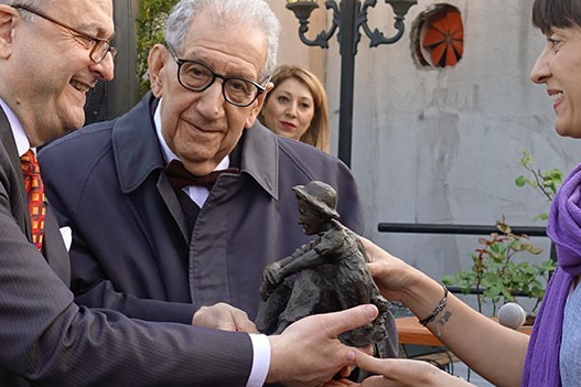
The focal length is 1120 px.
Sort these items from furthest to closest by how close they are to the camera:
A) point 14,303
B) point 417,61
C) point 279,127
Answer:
point 417,61 → point 279,127 → point 14,303

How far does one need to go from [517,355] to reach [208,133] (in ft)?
2.61

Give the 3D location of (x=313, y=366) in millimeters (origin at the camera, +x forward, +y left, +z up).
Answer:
(2120, -44, -328)

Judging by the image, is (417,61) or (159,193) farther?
(417,61)

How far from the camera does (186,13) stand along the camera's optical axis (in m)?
2.37

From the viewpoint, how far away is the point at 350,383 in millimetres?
2228

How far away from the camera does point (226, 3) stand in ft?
7.78

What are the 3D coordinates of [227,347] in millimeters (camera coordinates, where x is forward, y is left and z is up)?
(2052, 115, -283)

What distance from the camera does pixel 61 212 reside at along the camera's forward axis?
236cm

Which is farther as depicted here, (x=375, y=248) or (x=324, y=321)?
(x=375, y=248)

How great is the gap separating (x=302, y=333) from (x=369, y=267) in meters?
0.37

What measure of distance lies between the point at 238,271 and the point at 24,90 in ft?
1.90

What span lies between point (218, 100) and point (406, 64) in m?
6.65

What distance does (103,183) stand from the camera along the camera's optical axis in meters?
2.36

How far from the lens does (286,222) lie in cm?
244

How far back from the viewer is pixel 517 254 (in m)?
8.37

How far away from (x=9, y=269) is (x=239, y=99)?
678 millimetres

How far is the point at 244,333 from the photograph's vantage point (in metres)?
2.10

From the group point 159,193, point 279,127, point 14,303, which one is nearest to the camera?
point 14,303

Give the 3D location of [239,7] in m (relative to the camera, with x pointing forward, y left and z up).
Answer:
(2.38, 0.11, 0.39)

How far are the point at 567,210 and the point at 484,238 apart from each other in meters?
5.65

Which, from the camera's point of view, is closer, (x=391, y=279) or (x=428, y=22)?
(x=391, y=279)

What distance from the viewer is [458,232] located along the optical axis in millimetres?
7840
